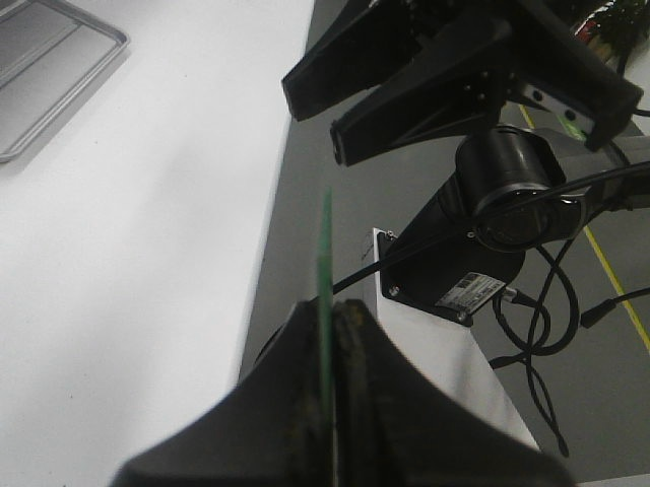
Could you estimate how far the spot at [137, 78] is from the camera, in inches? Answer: 18.8 in
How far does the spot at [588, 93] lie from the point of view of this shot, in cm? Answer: 18.9 cm
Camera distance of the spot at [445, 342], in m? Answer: 0.436 m
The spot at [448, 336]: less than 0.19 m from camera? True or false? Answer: False
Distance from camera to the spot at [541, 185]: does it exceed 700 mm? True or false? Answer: False
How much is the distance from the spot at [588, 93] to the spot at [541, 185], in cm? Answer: 16.5 cm
